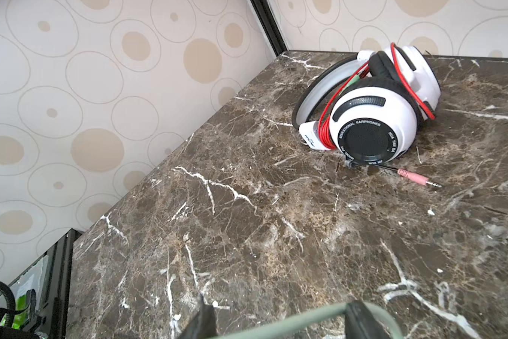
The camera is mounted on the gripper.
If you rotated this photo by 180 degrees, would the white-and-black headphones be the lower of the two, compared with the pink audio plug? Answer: yes
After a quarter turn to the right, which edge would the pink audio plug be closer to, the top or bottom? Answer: bottom
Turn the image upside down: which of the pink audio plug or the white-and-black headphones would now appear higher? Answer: the pink audio plug
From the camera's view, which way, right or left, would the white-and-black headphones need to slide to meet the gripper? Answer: left
